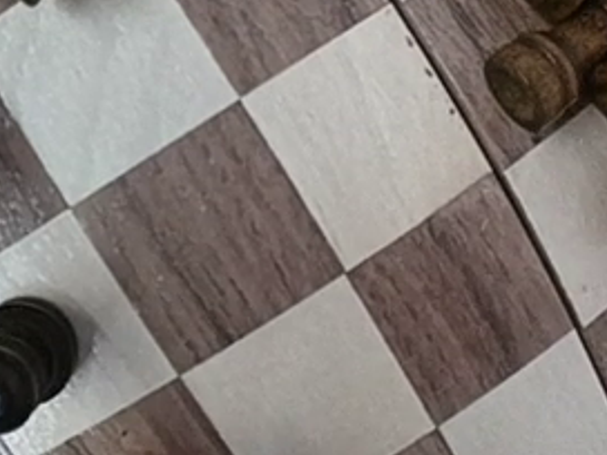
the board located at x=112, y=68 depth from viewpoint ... 108 millimetres
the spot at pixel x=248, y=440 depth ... 117 millimetres
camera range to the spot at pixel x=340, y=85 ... 114 millimetres
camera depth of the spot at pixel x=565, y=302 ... 124 millimetres
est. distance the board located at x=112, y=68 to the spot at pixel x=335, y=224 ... 41 millimetres
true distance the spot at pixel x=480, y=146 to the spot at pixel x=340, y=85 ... 25 millimetres
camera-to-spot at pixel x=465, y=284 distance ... 120 millimetres
